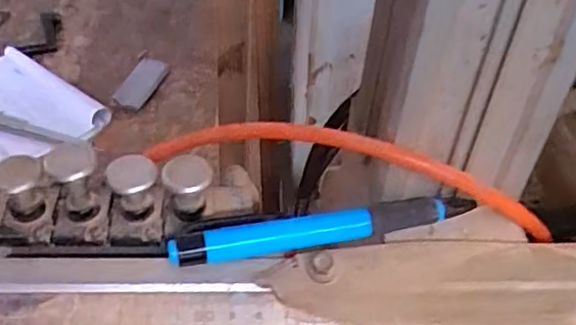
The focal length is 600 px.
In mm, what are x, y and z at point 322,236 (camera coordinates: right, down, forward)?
(13, 29, 236)

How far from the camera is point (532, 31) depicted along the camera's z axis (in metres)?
0.209

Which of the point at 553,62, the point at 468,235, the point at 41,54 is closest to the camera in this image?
the point at 553,62

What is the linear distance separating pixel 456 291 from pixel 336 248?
4.8 cm

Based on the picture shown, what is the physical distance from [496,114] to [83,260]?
16.9 cm

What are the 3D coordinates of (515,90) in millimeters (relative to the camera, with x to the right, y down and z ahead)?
(86, -27, 226)

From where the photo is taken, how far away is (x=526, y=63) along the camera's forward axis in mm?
218

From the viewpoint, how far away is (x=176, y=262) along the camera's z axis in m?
0.225

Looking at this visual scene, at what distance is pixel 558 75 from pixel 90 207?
0.181 metres

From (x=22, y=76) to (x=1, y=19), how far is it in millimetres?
257

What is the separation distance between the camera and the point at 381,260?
23.5 centimetres

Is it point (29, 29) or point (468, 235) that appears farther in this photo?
point (29, 29)

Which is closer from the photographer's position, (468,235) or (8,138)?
(468,235)

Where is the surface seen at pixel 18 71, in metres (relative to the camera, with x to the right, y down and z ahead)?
(-0.465, -0.158, 1.039)

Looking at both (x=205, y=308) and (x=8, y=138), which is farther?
(x=8, y=138)

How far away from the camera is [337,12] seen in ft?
2.948

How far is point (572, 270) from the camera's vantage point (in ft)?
0.779

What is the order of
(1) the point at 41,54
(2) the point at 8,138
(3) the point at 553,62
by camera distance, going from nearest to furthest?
1. (3) the point at 553,62
2. (2) the point at 8,138
3. (1) the point at 41,54

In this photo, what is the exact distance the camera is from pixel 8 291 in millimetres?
216

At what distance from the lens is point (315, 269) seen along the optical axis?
0.226 metres

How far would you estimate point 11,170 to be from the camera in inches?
8.80

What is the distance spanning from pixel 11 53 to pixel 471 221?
1.004m

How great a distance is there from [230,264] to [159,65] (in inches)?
44.74
